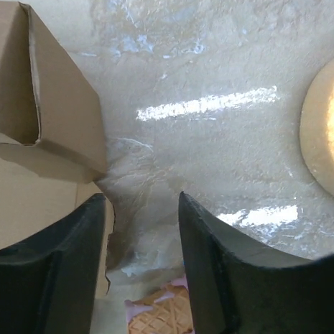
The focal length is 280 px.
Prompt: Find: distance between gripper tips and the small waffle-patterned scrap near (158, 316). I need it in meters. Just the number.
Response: 0.068

